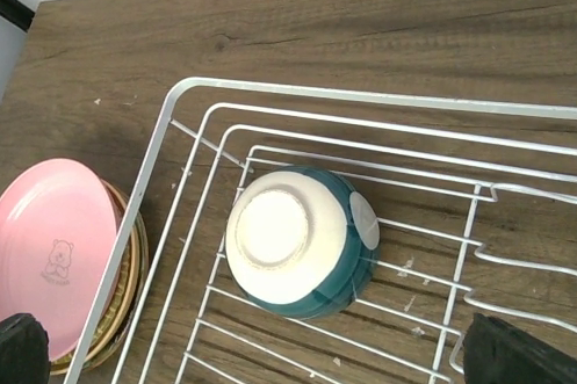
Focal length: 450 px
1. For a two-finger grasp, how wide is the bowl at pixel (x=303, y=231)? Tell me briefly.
It's about 10.8 cm across.
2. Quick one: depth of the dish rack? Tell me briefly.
The depth is 35.0 cm.
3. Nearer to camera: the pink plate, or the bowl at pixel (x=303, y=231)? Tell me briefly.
The bowl, it seems.
